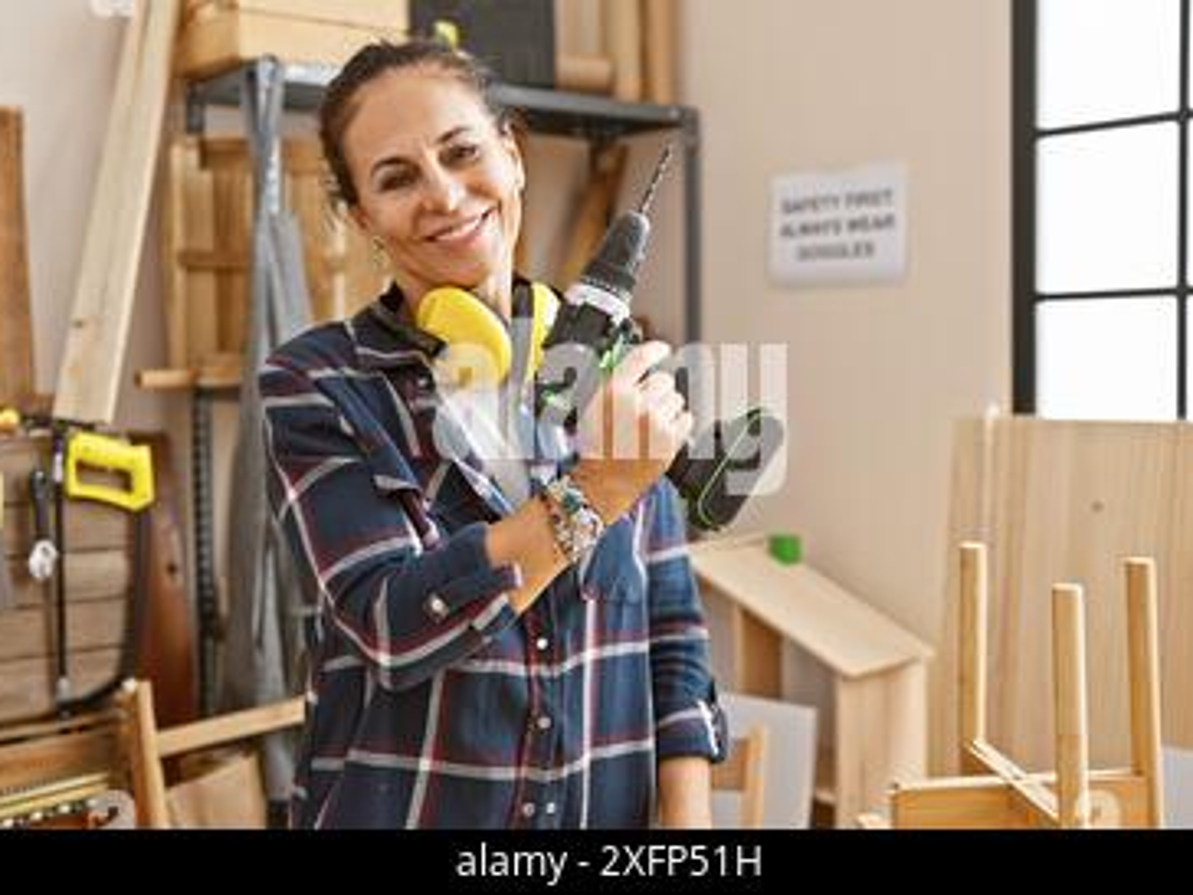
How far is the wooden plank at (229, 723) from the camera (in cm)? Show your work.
Edges: (156, 746), (304, 710)
True size ≈ 22.8 cm
Apparent size = √((304 - 156)² + (746 - 710)²) = 152 px
Focal length ≈ 1310 px
Depth = focal length × true size / apparent size = 1310 × 22.8 / 152 = 196.5 cm
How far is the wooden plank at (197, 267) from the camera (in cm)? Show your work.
Edges: (193, 133), (199, 371)
True size ≈ 40.2 cm
Apparent size = √((199 - 193)² + (371 - 133)²) = 238 px
Depth = focal length × true size / apparent size = 1310 × 40.2 / 238 = 221.3 cm
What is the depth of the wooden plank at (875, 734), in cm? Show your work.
Edges: (925, 660), (836, 826)
True size ≈ 31.6 cm
Apparent size = √((925 - 836)² + (826 - 660)²) = 188 px
Depth = focal length × true size / apparent size = 1310 × 31.6 / 188 = 220.2 cm
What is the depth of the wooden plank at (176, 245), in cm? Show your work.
Edges: (181, 132), (172, 368)
True size ≈ 39.2 cm
Apparent size = √((181 - 172)² + (368 - 132)²) = 236 px
Depth = focal length × true size / apparent size = 1310 × 39.2 / 236 = 217.6 cm
